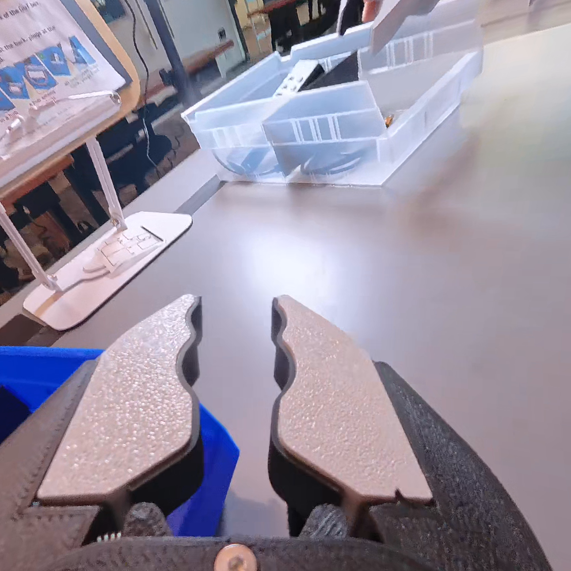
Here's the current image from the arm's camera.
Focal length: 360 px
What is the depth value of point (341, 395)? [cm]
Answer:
8.4 centimeters
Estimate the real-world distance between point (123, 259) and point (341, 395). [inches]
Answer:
16.4 inches
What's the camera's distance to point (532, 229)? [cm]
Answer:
28.8 centimeters
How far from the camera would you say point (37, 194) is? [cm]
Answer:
144.3 centimeters
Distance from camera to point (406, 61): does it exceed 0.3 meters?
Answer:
Yep
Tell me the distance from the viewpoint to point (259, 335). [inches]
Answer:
11.0 inches
